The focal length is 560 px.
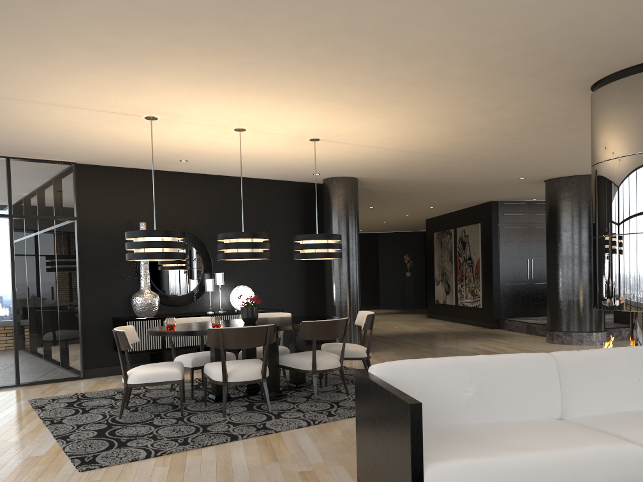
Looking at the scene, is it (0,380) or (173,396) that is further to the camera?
(0,380)

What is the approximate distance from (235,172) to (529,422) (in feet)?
20.3

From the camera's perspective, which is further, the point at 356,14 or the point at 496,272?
the point at 496,272

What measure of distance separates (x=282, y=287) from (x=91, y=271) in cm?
282

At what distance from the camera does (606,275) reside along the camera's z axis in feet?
14.7

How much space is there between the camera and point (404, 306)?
19.6m

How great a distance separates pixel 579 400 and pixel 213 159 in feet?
18.1

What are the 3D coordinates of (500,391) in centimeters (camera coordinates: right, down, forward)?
(88, 74, 270)

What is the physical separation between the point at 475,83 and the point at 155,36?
2.49 m

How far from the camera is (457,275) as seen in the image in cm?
1372

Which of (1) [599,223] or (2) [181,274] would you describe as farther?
(2) [181,274]

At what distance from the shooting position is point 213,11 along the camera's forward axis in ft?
10.9

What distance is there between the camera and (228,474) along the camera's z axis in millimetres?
3411

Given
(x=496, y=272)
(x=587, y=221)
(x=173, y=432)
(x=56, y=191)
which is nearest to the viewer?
(x=173, y=432)

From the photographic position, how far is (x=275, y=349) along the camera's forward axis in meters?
5.54

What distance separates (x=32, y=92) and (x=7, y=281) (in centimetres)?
303

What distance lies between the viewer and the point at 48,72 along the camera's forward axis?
4165mm

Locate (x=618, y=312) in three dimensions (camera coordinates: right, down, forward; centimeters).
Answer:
(540, 131, 1016)

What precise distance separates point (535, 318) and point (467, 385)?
9862mm

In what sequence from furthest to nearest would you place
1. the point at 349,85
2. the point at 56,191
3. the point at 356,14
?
the point at 56,191
the point at 349,85
the point at 356,14

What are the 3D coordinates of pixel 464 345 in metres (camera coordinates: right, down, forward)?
(2.39, 1.75, 9.30)

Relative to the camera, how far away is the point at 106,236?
24.1 ft

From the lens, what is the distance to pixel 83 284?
7142mm
